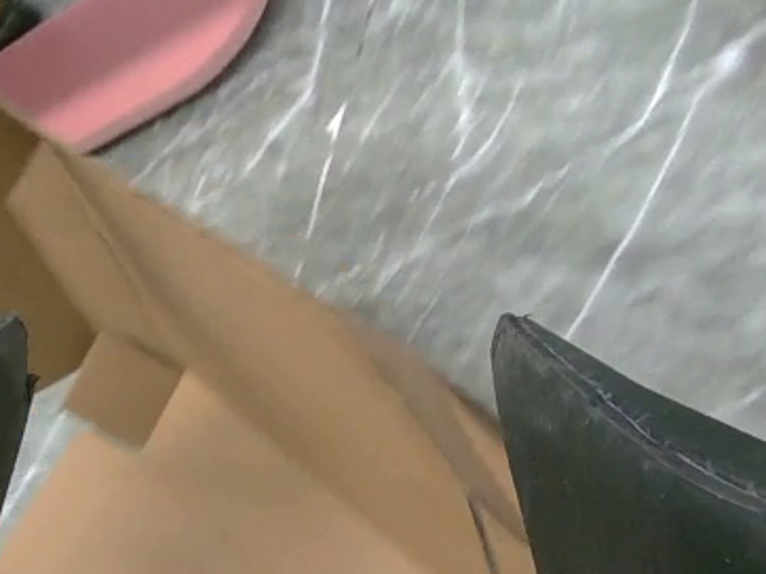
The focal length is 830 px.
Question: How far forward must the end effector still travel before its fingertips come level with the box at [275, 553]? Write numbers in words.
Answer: seven centimetres

